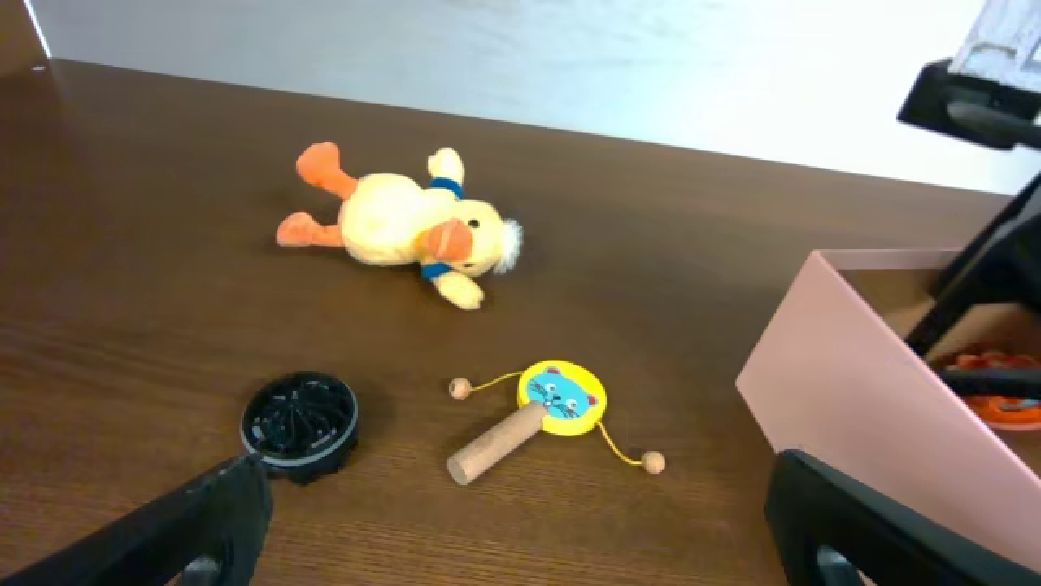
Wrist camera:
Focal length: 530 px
Input: Turn the picture upside down. Is the black cap at pixel (301, 422) now to the left or right of the rattle drum?
Output: right
Input: Poking the black cap at pixel (301, 422) so it drifts away from the rattle drum: left or right side, as the camera sees it?
Output: right
Input: If a banner gradually covered the image from the top down, which of the rattle drum or the duck would be hidden first?
Output: the duck
